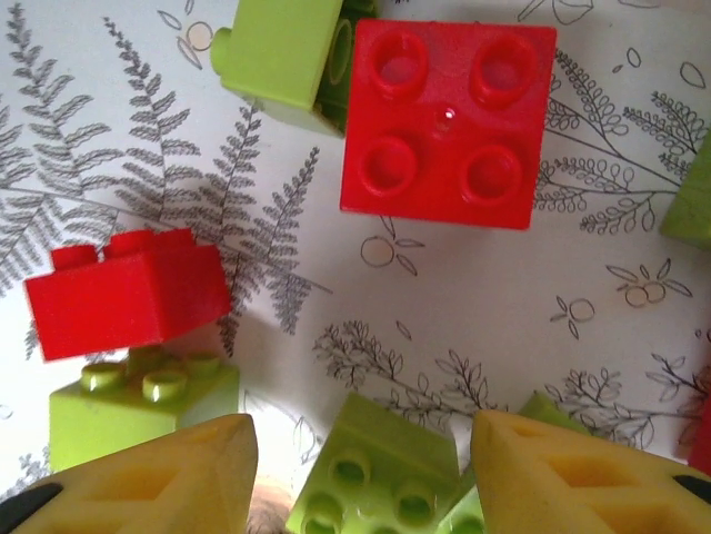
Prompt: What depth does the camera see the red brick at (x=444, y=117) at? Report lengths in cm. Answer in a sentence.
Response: The red brick at (x=444, y=117) is at a depth of 6.8 cm.

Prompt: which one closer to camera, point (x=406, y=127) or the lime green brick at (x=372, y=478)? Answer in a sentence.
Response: Weighing point (x=406, y=127) against the lime green brick at (x=372, y=478) for camera distance, the nearer is point (x=406, y=127).

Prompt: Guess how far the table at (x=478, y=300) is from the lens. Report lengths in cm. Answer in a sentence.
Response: By my estimate, the table at (x=478, y=300) is 10.9 cm from the camera.

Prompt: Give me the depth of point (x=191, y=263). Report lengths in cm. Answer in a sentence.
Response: In camera coordinates, point (x=191, y=263) has a depth of 10.4 cm.

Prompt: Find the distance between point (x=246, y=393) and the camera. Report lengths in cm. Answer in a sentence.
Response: The camera's distance to point (x=246, y=393) comes out to 12.2 cm.

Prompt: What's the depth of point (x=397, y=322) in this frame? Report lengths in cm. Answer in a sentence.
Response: The picture puts point (x=397, y=322) at a depth of 11.3 cm.

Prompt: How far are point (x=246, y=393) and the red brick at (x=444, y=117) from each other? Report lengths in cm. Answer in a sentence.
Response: The red brick at (x=444, y=117) lies at a distance from point (x=246, y=393) of about 9.2 cm.

